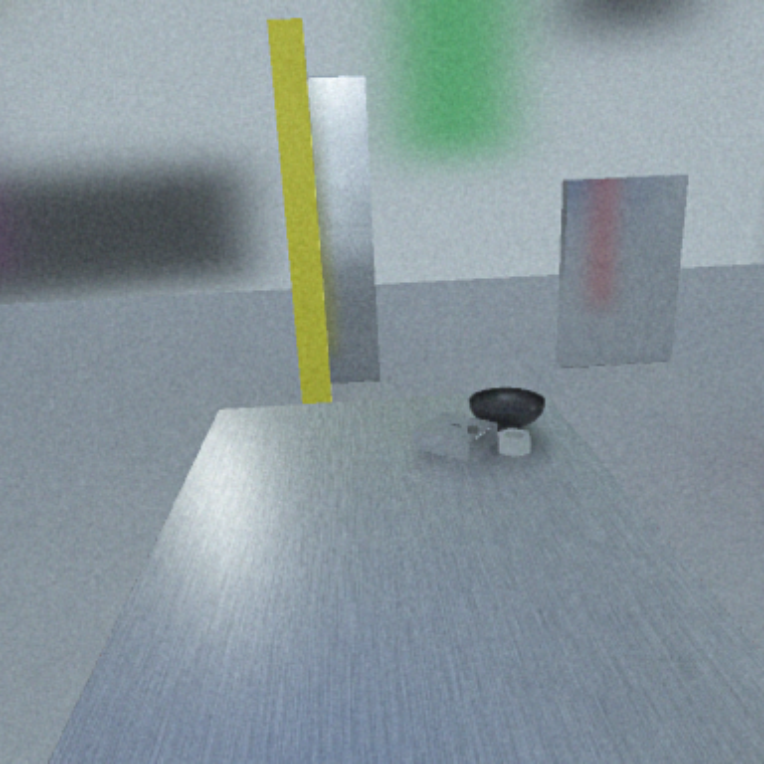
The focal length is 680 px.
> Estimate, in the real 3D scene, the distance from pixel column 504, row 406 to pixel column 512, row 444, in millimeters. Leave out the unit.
142
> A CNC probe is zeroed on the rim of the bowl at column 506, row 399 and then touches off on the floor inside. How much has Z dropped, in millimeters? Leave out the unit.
34
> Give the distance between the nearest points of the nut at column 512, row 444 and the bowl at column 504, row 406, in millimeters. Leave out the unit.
12
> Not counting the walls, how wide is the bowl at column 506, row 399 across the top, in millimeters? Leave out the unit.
101
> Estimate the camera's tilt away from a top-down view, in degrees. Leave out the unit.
71
